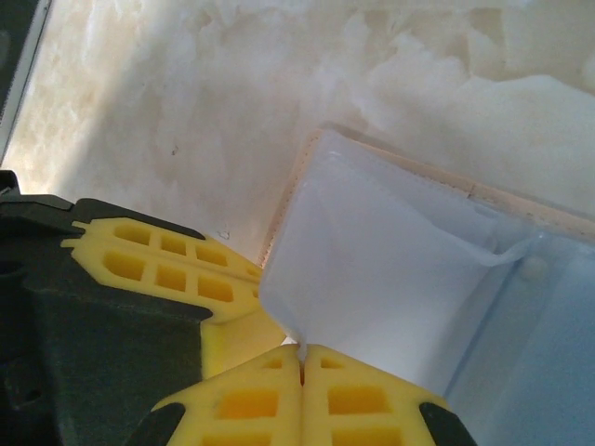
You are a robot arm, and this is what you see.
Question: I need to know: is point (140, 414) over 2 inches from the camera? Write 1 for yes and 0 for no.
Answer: 1

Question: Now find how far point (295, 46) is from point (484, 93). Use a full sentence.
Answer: Measured in 3D, the distance from point (484, 93) to point (295, 46) is 3.0 inches.

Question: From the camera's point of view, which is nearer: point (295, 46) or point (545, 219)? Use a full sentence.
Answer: Comparing point (295, 46) and point (545, 219), the smaller distance from the camera belongs to point (545, 219).

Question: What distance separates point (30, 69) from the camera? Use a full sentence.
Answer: Point (30, 69) lies at roughly 12.0 inches from the camera.

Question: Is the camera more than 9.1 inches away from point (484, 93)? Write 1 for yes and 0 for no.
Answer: 0

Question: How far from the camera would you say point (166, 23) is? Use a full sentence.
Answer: The distance from the camera to point (166, 23) is 7.8 inches.

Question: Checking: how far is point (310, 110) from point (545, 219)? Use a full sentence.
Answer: The vector from point (310, 110) to point (545, 219) has a length of 3.4 inches.

